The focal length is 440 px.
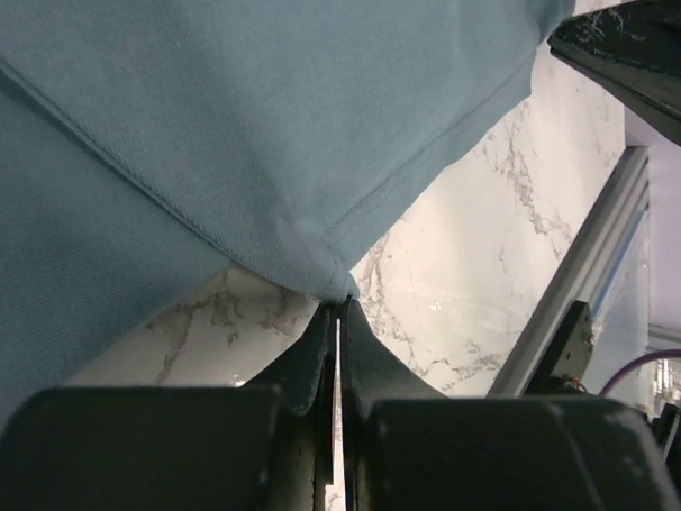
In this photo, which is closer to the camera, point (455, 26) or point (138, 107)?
point (138, 107)

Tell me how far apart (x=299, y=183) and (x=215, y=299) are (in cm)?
4.3

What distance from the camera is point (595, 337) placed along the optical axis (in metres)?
0.398

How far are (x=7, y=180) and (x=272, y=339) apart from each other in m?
0.085

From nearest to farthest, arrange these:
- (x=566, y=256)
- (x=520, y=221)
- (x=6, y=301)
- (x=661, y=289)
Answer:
(x=6, y=301)
(x=520, y=221)
(x=566, y=256)
(x=661, y=289)

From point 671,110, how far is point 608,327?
32.2cm

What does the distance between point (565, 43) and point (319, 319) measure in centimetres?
16.8

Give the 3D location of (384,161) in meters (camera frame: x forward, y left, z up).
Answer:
(0.162, -0.016, 0.035)

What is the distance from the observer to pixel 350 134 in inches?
5.83

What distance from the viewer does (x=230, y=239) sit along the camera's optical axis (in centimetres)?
12.3

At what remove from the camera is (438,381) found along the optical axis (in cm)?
22.6

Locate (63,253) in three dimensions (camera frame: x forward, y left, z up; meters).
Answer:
(0.095, 0.060, 0.000)

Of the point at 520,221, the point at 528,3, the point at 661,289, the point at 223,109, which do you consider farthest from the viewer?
the point at 661,289

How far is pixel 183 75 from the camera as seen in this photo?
0.346 feet

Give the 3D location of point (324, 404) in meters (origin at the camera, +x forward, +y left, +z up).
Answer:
(0.068, 0.003, -0.023)

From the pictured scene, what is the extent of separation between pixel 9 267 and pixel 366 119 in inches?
4.36

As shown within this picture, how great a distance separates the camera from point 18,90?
0.280 ft

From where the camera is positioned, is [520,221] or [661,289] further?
[661,289]

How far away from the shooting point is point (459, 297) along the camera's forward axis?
227mm

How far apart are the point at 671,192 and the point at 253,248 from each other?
516 millimetres

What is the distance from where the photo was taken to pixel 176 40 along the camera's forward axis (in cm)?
10.2

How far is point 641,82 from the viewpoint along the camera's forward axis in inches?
6.91

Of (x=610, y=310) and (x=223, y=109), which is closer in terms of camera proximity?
(x=223, y=109)
